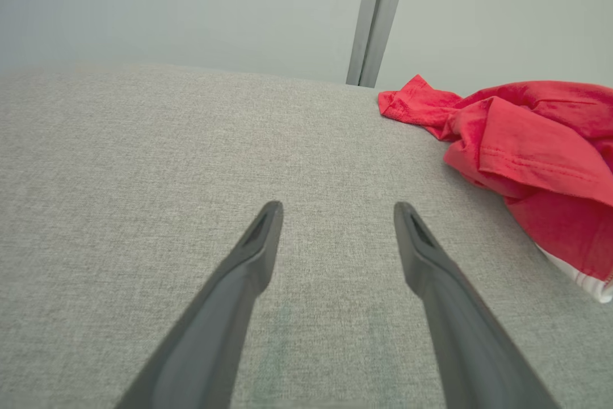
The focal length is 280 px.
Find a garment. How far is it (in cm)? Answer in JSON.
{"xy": [557, 163], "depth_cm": 17.3}
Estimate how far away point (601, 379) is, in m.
0.146
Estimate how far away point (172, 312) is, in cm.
13.4
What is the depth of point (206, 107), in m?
0.268
